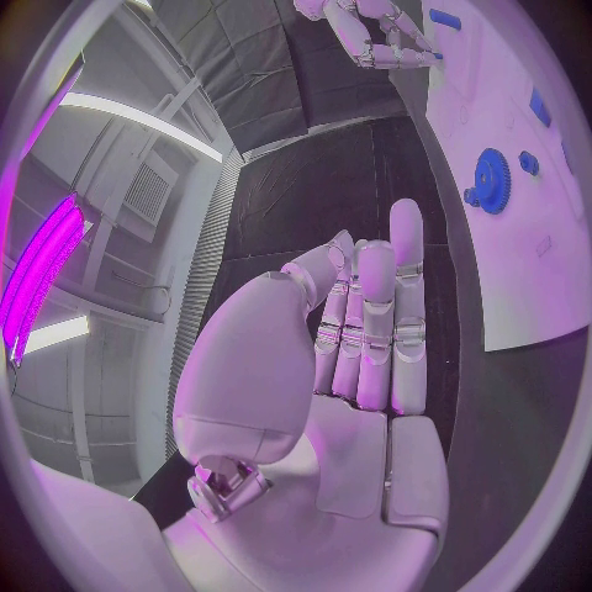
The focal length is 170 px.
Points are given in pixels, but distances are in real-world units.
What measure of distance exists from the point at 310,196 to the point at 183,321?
1507 mm

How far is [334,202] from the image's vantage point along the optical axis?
34.21 inches

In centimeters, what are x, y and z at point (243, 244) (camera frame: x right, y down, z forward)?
(-41.6, -31.5, 120.5)

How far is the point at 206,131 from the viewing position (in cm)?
222.8

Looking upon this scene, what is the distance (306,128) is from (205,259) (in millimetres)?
1315

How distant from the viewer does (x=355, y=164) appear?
33.24 inches

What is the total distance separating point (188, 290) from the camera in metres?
1.56

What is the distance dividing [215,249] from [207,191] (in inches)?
37.31

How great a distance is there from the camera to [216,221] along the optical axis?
158.9 centimetres

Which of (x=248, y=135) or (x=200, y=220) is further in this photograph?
(x=200, y=220)

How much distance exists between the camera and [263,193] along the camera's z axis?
1218 millimetres

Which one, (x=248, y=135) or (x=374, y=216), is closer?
(x=374, y=216)

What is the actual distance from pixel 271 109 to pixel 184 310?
165.0cm

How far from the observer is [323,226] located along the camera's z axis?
87.9 centimetres

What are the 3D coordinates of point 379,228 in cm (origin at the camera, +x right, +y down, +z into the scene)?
(38.2, -26.0, 72.2)

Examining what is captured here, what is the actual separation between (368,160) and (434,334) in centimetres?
81.7

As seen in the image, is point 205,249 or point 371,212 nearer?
point 371,212

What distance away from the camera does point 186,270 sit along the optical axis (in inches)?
64.23

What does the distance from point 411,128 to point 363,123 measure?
1.073ft

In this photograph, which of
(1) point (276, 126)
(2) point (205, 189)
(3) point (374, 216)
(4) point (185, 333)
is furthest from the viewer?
(2) point (205, 189)

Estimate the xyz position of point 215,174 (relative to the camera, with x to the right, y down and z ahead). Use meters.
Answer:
(-1.150, -1.351, 1.917)

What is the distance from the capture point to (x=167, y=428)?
3.305 ft

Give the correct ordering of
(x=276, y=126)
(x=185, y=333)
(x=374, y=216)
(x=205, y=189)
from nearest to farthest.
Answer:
(x=374, y=216)
(x=276, y=126)
(x=185, y=333)
(x=205, y=189)
